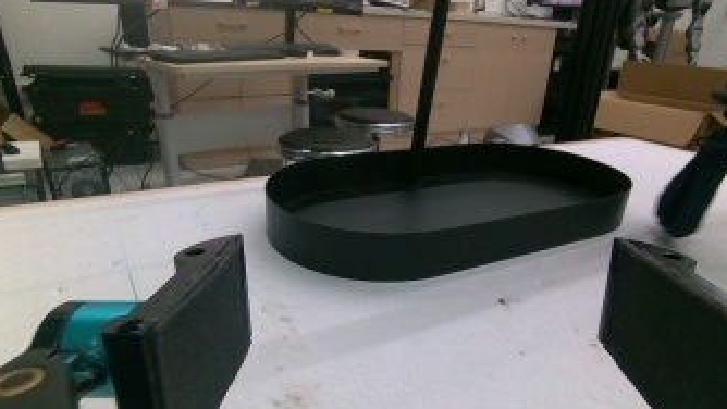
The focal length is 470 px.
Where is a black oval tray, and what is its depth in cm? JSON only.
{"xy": [384, 216], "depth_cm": 36.3}
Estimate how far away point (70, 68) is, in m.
2.37
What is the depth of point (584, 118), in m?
1.59
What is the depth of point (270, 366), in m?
0.20
